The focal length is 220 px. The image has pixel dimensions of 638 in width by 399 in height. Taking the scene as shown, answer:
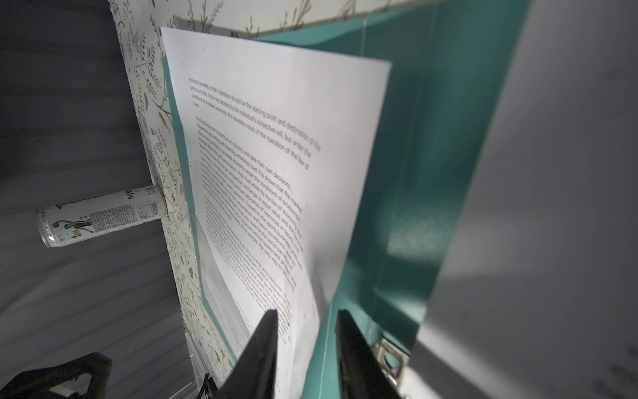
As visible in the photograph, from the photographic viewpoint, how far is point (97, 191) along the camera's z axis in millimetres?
430

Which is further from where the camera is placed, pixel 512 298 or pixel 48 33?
pixel 48 33

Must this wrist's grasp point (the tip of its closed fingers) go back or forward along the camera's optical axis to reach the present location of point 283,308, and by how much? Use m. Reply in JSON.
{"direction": "forward", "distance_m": 0.056}

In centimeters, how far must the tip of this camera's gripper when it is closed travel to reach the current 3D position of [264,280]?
7.5

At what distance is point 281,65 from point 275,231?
3.24 inches

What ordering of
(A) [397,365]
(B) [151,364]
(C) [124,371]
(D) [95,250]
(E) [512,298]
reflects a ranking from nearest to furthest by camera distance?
1. (E) [512,298]
2. (A) [397,365]
3. (D) [95,250]
4. (C) [124,371]
5. (B) [151,364]

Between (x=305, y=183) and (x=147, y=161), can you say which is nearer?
(x=305, y=183)

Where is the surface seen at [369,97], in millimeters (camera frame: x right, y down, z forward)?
(20, -29, 72)

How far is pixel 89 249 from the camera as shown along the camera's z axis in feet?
1.463

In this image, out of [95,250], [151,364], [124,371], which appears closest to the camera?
[95,250]

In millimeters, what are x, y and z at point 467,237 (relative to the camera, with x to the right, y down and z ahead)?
(43, 11, 61)

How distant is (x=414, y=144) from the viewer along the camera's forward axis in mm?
66

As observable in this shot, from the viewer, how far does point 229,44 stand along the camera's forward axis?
124 mm

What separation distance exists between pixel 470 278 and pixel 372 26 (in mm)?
74

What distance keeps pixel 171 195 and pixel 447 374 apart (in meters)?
0.365

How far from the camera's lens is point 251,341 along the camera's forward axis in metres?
0.074

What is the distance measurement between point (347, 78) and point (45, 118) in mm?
532

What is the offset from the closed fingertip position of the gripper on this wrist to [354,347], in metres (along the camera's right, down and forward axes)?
(0.016, -0.005, -0.023)

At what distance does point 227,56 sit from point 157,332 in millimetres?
709

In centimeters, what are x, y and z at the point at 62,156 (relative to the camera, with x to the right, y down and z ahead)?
(-42.4, -6.1, 38.7)

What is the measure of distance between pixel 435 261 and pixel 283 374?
0.535 ft

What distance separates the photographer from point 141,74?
1.001 ft

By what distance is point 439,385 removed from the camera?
7.7cm

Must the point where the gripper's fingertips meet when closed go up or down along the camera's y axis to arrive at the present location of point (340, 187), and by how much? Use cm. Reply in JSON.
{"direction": "up", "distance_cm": 5.3}

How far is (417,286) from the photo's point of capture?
0.075 m

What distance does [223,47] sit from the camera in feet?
0.426

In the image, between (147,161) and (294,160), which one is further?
(147,161)
